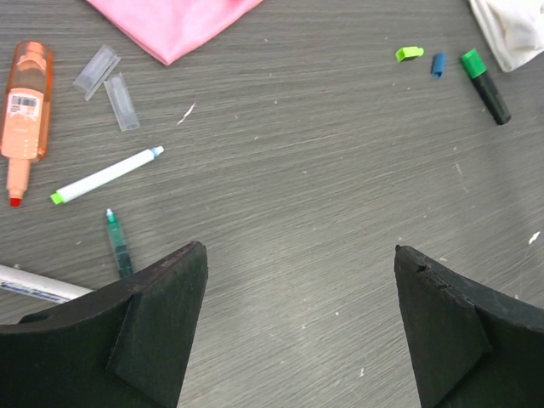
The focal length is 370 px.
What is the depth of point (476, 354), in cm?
7.8
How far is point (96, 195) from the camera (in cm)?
26.1
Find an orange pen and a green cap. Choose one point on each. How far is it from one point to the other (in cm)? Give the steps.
Orange pen: pixel (21, 140), depth ≈ 23.6 cm
Green cap: pixel (474, 67), depth ≈ 46.5 cm
Offset across the image ≈ 42.2 cm
Depth offset = 46.5 − 23.6 = 22.9 cm
Total distance = √(offset across the image² + depth offset²) = √(42.2² + 22.9²) = 48.0 cm
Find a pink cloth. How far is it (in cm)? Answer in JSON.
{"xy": [169, 25], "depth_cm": 29.8}
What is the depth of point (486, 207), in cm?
44.5
